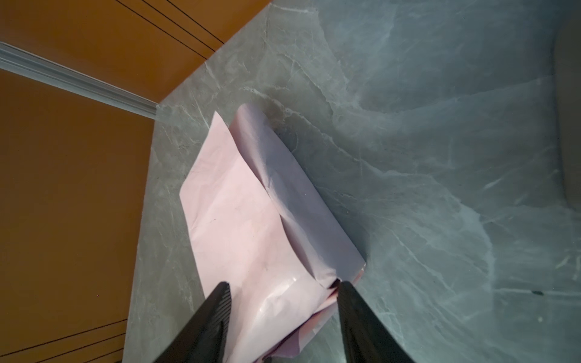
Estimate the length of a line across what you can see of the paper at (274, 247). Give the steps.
Actual size ≈ 21.3 cm
Opposite edges: (235, 115), (304, 345)
Size in the image = √((304 - 235)² + (345 - 115)²) = 240 px
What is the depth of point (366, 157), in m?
0.199
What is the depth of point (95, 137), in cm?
58.1
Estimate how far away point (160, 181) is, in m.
0.542
